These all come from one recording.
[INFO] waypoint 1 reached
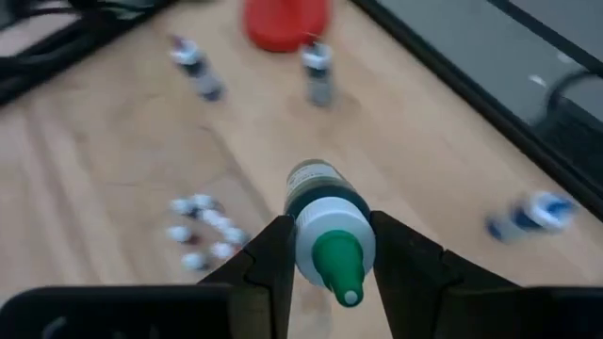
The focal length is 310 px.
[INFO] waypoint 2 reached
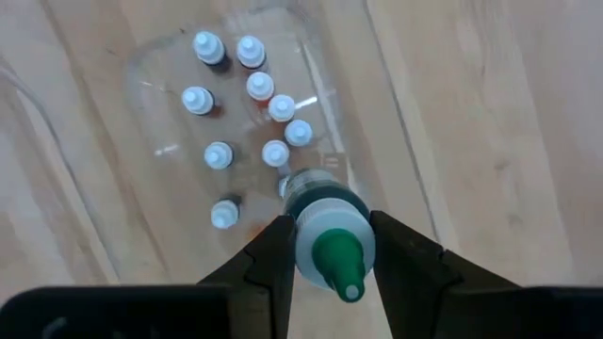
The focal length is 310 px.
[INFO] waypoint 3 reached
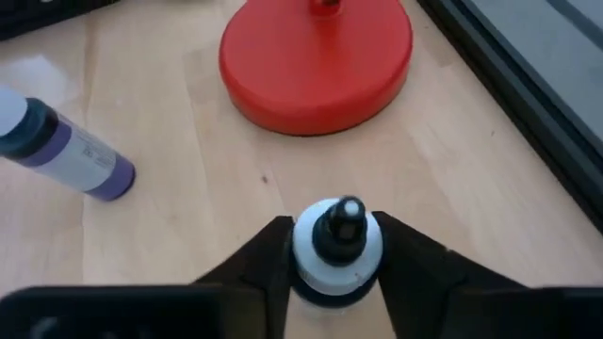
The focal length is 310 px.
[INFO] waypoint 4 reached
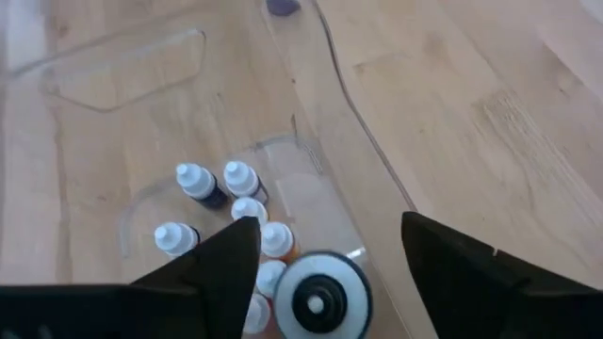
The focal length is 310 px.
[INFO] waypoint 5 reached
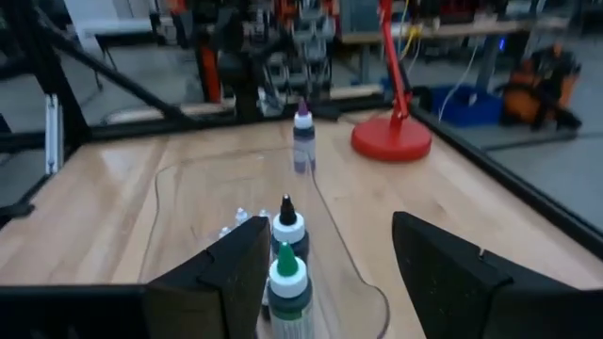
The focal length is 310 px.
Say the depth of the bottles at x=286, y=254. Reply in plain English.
It's 8.6 inches away.

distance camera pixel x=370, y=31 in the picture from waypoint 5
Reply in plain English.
About 82.3 inches.

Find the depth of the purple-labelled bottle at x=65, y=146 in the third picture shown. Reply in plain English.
It's 6.9 inches away.

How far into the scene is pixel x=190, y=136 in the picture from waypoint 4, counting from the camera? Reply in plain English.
Depth: 9.8 inches.

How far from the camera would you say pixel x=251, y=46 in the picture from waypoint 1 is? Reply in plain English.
Its depth is about 20.8 inches.

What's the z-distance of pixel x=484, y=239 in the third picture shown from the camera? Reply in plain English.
Its depth is about 7.4 inches.

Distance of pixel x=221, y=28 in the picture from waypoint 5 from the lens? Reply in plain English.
Maybe 17.9 inches.

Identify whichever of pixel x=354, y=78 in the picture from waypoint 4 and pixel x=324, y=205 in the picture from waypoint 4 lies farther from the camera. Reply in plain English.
pixel x=354, y=78 in the picture from waypoint 4

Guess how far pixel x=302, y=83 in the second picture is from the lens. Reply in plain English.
Estimated at 9.8 inches.

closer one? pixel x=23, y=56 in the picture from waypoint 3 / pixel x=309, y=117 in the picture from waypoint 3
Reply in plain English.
That would be pixel x=309, y=117 in the picture from waypoint 3.

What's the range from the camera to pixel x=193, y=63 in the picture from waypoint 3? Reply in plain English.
Estimated at 11.6 inches.

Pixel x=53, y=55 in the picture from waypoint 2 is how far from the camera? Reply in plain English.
Depth: 9.0 inches.

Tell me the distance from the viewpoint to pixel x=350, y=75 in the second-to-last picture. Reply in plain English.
I'd estimate 10.1 inches.

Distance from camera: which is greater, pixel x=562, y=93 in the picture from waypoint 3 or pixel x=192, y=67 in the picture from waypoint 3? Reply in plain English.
Pixel x=192, y=67 in the picture from waypoint 3 is deeper.

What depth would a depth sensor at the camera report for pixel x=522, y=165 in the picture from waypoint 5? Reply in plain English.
The camera is 67.6 inches from pixel x=522, y=165 in the picture from waypoint 5.

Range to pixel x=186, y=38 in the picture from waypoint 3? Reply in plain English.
It's about 12.3 inches away.

